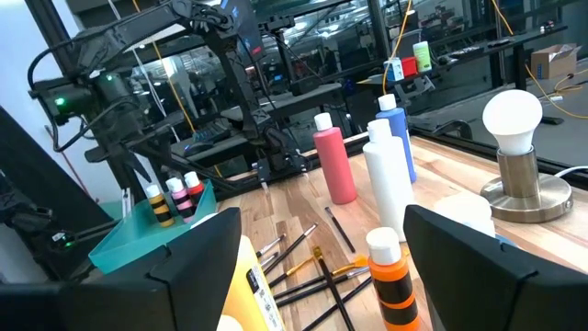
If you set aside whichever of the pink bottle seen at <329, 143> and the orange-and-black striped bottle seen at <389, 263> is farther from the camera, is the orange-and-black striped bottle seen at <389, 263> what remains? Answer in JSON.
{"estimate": "yes"}
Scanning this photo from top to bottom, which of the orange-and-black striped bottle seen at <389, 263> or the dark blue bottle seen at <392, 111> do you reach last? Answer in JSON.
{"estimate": "the orange-and-black striped bottle"}
